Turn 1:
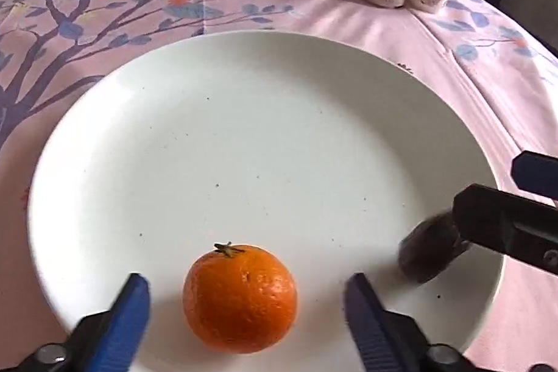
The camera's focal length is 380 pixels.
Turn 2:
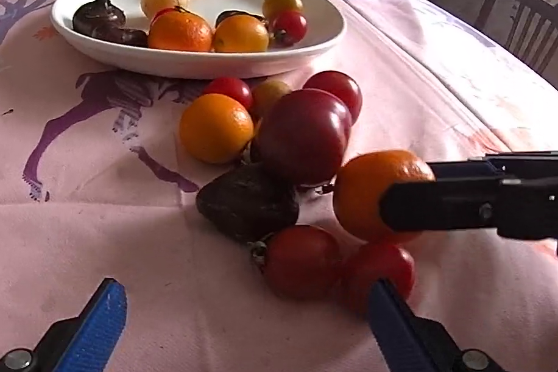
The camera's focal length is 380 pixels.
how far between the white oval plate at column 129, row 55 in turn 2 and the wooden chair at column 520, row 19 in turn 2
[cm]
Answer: 104 centimetres
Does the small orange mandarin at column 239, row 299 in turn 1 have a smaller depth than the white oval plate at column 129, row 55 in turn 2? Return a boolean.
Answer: True
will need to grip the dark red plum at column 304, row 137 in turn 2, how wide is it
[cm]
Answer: 4 centimetres
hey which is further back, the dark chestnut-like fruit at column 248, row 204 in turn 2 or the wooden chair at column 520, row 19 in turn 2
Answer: The wooden chair
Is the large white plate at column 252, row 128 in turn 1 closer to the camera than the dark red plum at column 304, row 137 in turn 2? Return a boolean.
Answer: False
